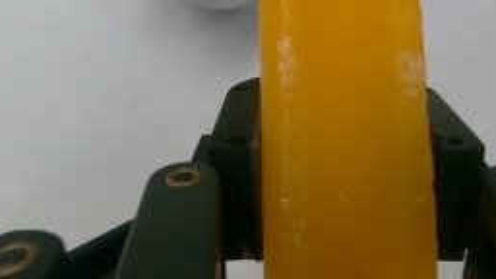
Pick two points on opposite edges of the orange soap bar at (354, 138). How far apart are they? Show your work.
Physical size ≈ 3.2 cm
Edges: (262, 140), (428, 137)
Apparent size = √((428 - 262)² + (140 - 137)²) = 166 px
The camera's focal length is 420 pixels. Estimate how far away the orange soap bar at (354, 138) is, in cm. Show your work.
Depth = focal length × physical size / apparent size = 420 × 3.2 / 166 = 8.1 cm
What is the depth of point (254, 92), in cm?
10.9
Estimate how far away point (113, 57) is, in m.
0.26
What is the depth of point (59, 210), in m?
0.23
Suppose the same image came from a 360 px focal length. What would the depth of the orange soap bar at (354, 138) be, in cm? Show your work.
Depth = focal length × physical size / apparent size = 360 × 3.2 / 166 = 6.9 cm
